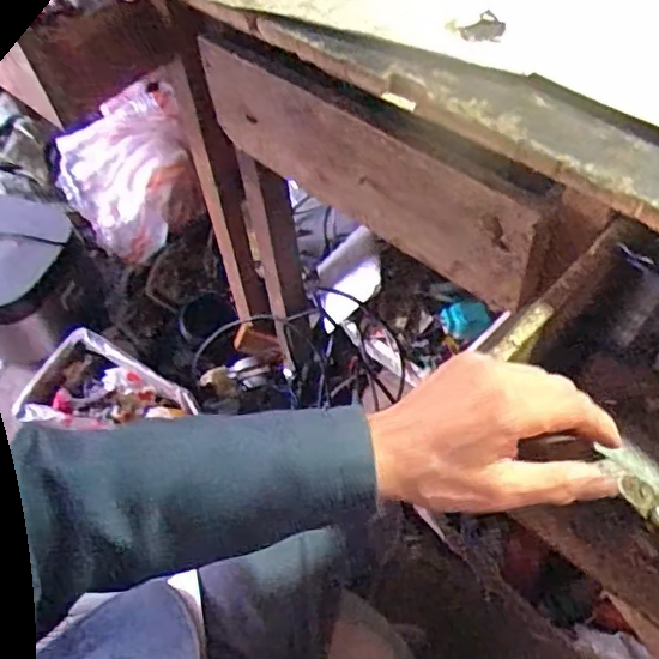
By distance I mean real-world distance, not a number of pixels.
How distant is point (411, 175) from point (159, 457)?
32.1cm

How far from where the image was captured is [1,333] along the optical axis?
3.842 ft

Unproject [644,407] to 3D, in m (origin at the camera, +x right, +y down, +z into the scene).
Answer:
(0.224, 0.056, 0.493)

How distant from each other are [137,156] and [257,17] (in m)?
0.69

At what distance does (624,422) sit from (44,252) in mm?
966

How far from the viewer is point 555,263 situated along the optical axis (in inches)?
22.04

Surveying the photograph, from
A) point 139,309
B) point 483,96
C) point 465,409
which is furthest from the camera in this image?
point 139,309

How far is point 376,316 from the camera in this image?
99.8cm

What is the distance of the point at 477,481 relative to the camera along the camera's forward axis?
381 millimetres

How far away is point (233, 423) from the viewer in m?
0.41

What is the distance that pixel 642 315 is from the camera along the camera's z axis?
527 millimetres

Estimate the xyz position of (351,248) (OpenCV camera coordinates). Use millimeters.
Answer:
(33, -121, 1037)

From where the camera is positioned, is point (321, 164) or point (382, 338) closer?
point (321, 164)

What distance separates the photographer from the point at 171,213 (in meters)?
1.23

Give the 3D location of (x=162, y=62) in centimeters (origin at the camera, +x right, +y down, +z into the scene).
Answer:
(-17.7, -28.2, 73.3)

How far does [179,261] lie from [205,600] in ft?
2.67

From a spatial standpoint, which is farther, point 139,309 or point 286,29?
point 139,309

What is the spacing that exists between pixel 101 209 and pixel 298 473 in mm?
974

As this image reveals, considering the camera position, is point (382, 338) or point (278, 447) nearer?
point (278, 447)

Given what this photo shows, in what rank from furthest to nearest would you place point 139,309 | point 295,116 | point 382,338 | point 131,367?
point 139,309
point 131,367
point 382,338
point 295,116

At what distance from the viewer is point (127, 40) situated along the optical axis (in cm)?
71.8

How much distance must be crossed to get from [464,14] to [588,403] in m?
0.33

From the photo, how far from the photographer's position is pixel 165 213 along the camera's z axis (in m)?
1.23
